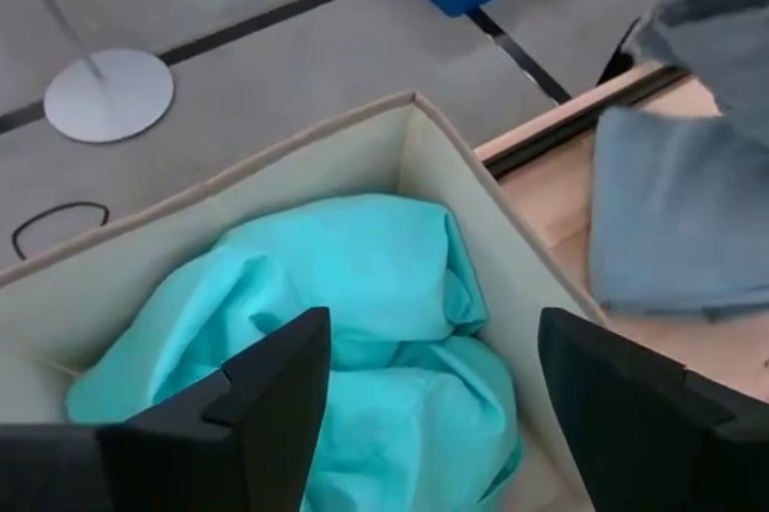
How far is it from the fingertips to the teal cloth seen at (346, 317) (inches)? 8.0 inches from the fingertips.
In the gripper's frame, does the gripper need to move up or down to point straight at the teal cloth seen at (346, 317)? The gripper should go down.
